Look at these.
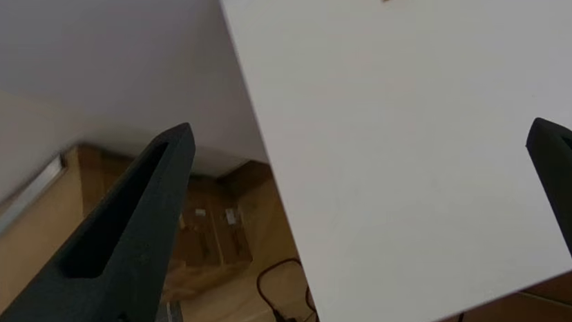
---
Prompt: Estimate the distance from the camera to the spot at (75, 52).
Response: 814 mm

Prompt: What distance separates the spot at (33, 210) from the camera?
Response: 1193 mm

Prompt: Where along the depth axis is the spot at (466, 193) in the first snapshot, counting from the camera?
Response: 454 mm

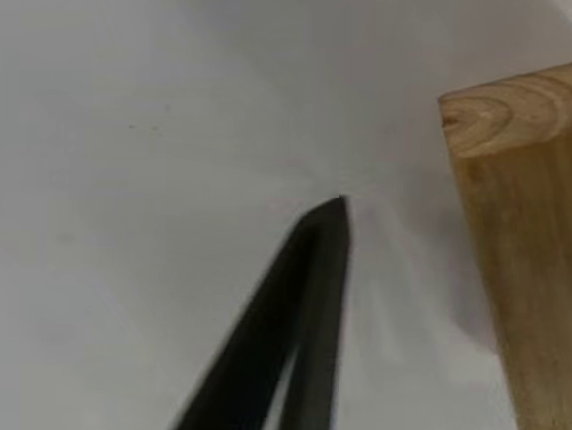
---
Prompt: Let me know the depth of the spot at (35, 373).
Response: 168 mm

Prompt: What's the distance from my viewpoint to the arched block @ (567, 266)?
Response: 113 mm

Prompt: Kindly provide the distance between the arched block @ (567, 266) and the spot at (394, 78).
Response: 44 mm

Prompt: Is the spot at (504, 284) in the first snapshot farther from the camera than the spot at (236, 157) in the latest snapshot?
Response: yes

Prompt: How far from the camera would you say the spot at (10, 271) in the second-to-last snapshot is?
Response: 1199 mm

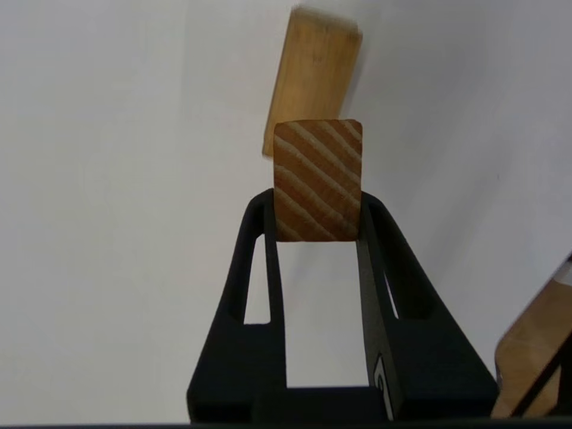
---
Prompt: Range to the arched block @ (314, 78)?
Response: 157 mm

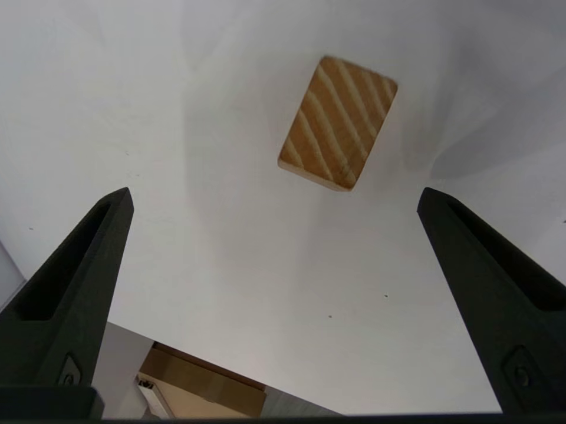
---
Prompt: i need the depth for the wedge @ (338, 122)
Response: 118 mm

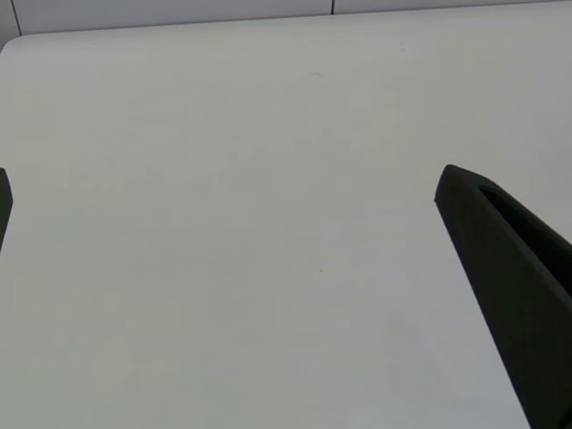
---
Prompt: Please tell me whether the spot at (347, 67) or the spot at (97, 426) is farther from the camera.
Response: the spot at (347, 67)

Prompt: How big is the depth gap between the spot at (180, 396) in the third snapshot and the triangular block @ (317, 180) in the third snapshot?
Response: 265 mm

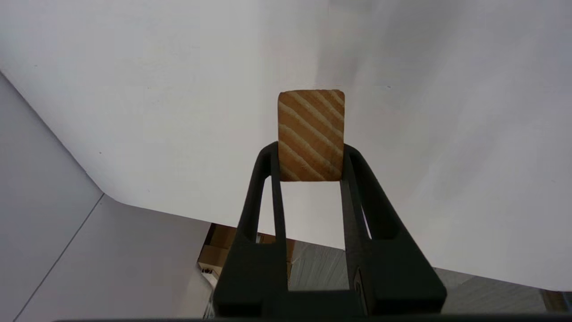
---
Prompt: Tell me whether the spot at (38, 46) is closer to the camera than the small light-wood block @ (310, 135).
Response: no

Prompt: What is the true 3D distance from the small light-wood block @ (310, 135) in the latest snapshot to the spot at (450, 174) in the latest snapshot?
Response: 173 mm

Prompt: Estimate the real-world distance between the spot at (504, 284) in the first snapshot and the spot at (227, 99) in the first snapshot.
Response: 783 mm

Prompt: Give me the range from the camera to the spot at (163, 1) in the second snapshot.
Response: 129 mm

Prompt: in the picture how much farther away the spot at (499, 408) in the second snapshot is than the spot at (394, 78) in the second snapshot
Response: 31 mm

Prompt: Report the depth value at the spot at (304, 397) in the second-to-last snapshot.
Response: 328 mm

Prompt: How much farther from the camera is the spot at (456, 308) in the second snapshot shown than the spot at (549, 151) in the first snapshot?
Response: 44 mm

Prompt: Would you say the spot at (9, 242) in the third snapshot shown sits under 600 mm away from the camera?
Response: yes

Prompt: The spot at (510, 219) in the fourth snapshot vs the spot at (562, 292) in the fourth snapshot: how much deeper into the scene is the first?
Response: 60 mm

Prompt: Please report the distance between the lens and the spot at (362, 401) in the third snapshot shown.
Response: 62 mm

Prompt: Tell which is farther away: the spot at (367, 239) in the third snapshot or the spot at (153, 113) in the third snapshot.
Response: the spot at (153, 113) in the third snapshot

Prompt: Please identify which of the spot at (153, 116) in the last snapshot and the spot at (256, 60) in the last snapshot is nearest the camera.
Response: the spot at (256, 60) in the last snapshot

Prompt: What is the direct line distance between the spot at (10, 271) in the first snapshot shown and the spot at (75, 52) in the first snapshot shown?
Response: 687 mm

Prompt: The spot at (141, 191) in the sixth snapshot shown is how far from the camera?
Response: 365 mm

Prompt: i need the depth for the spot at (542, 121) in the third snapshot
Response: 193 mm

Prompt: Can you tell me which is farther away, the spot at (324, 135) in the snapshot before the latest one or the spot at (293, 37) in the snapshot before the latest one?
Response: the spot at (293, 37) in the snapshot before the latest one

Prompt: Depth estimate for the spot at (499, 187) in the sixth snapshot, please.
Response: 229 mm

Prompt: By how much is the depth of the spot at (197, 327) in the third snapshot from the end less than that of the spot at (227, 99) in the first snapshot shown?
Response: 781 mm

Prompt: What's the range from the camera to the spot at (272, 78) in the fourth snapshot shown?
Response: 129 mm

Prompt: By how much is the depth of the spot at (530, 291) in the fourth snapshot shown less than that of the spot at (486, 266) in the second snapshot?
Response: 30 mm

